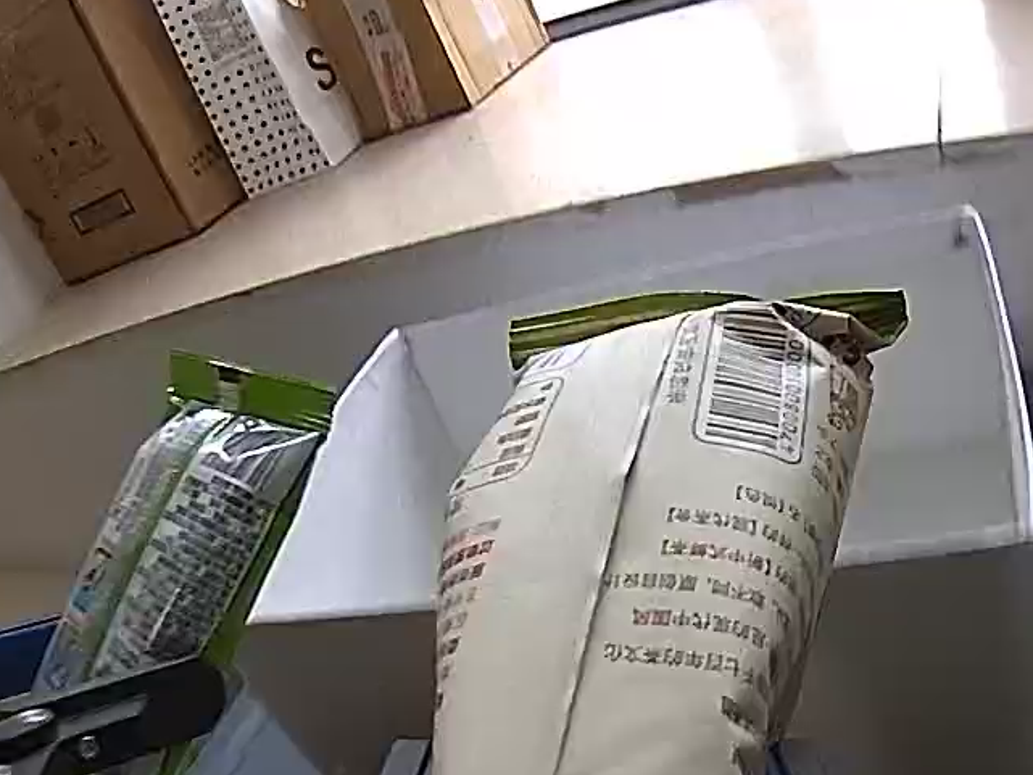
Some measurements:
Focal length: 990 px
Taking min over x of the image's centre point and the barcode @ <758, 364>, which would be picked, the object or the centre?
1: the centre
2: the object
1: the centre
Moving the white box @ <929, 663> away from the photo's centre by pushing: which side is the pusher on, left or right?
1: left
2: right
1: left
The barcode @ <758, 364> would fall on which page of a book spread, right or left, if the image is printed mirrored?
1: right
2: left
2: left
